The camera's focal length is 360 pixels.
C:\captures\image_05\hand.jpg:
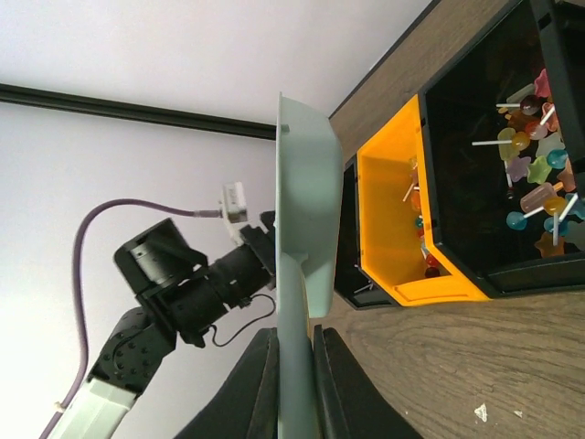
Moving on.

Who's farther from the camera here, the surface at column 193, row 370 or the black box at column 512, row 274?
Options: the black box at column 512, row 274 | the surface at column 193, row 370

the surface at column 193, row 370

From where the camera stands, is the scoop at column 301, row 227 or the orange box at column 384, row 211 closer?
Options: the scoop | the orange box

the scoop

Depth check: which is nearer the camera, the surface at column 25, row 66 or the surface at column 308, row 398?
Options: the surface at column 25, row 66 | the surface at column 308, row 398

the surface at column 308, row 398

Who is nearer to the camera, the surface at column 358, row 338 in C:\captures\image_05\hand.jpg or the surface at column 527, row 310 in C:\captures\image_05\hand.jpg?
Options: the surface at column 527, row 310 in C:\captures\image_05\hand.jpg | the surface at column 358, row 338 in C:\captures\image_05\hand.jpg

the surface at column 527, row 310 in C:\captures\image_05\hand.jpg

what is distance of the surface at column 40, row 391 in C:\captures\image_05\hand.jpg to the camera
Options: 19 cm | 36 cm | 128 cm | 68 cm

68 cm

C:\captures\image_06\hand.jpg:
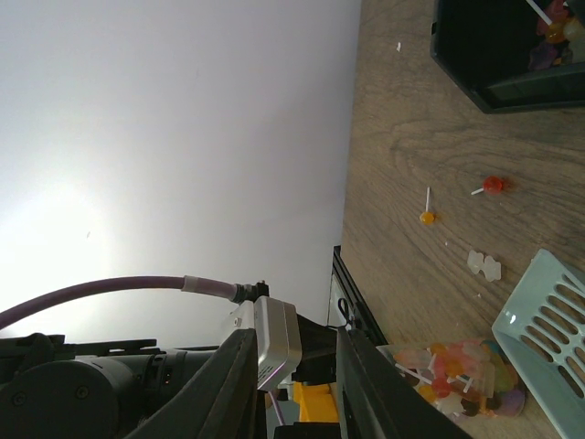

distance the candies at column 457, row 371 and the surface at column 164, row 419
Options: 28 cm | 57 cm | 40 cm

28 cm

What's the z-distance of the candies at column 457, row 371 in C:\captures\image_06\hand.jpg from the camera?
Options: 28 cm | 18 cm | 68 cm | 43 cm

28 cm

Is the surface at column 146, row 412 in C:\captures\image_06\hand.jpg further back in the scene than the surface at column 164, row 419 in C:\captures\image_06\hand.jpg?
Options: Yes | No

Yes

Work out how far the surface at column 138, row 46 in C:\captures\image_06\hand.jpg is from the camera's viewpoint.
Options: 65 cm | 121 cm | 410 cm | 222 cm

65 cm

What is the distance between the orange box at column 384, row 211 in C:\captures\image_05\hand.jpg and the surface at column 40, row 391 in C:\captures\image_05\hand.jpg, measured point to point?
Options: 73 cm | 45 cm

73 cm

